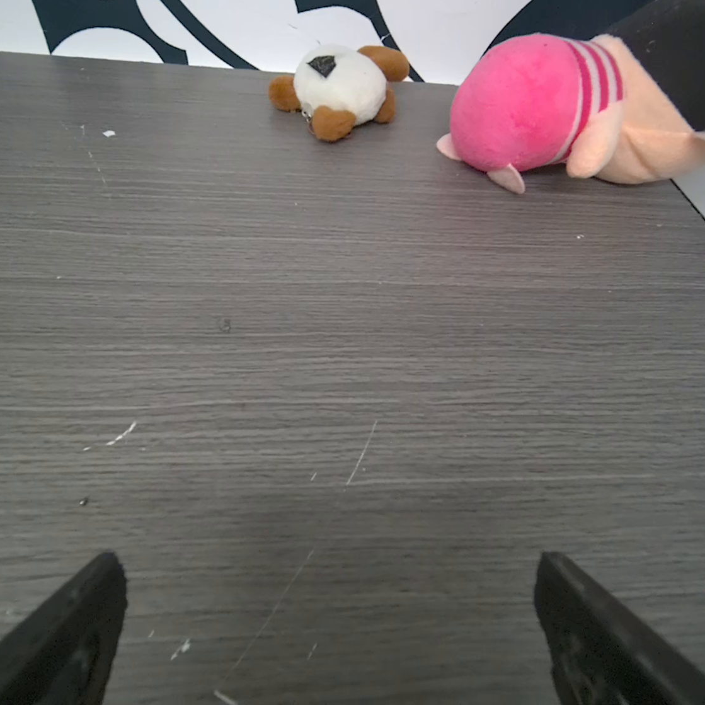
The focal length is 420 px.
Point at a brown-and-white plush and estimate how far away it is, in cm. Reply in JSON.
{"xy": [336, 89], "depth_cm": 29.0}
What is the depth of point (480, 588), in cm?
14.2
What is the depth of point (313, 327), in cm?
20.3
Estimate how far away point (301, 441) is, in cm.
16.8
